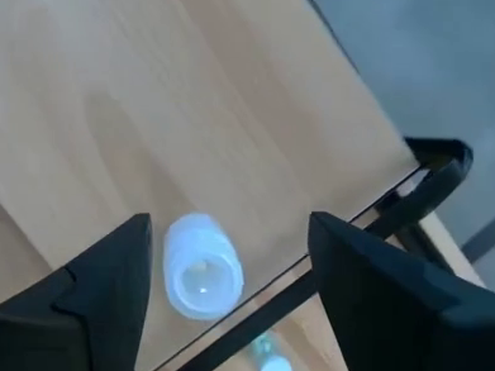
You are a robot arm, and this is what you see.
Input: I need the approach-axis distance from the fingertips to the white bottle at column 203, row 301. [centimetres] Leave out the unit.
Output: 4.1
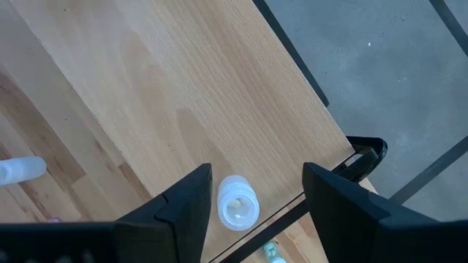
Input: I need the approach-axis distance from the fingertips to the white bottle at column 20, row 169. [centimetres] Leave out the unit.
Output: 18.0
